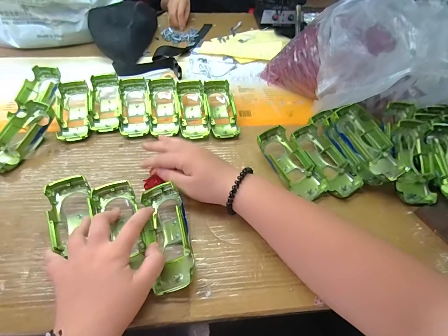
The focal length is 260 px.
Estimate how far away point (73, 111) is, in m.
0.470
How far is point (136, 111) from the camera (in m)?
0.483
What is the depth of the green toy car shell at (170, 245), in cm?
33.5
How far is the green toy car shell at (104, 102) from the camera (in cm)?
50.3
